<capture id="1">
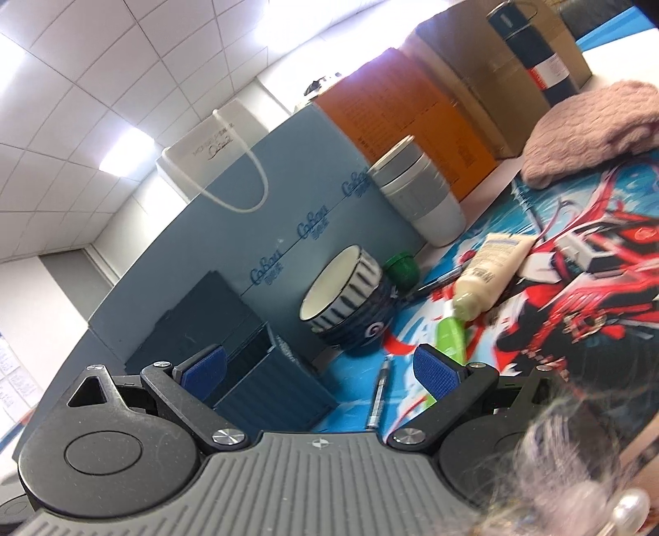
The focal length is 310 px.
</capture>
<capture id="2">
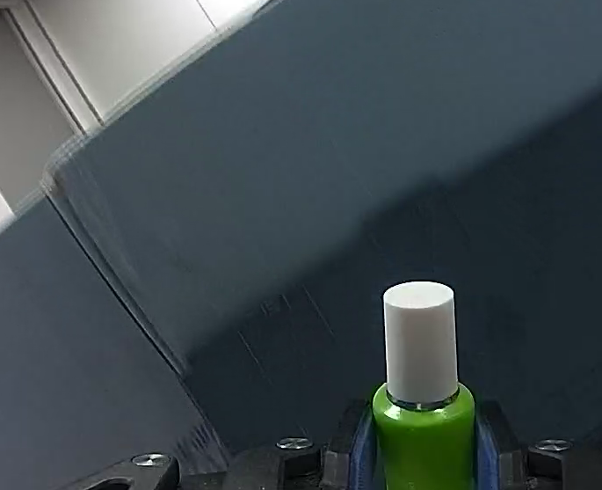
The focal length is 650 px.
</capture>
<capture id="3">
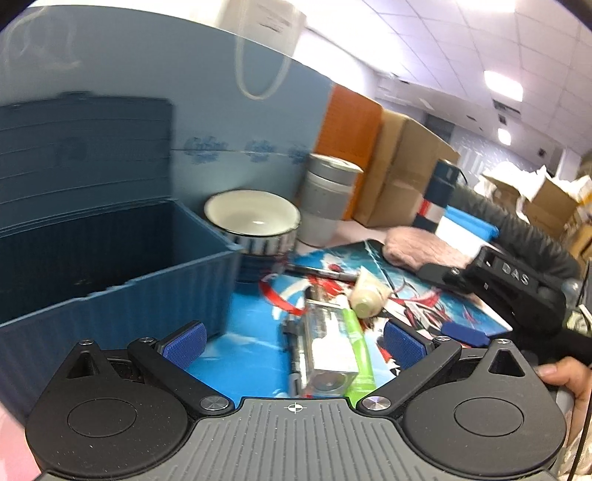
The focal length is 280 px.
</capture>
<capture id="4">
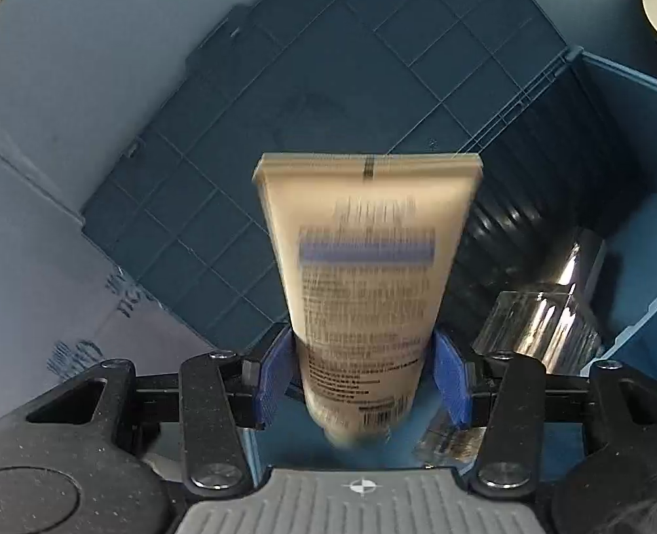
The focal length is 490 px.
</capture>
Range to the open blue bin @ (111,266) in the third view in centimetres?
The open blue bin @ (111,266) in the third view sits about 22.3 cm away.
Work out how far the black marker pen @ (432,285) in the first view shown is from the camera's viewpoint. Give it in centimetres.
It's roughly 33.1 cm from the lens.
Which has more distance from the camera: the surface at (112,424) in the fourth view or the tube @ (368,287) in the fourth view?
Looks like the tube @ (368,287) in the fourth view.
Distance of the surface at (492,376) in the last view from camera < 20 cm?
Yes.
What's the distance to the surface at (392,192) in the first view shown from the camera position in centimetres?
38.0 cm, roughly.
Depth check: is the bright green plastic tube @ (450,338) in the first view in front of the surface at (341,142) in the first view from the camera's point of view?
Yes.
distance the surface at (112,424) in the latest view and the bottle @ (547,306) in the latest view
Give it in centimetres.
It's about 16.7 cm.
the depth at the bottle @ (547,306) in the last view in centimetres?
Maybe 18.4 cm.
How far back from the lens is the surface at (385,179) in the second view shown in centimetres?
The camera is 21.9 cm from the surface at (385,179) in the second view shown.
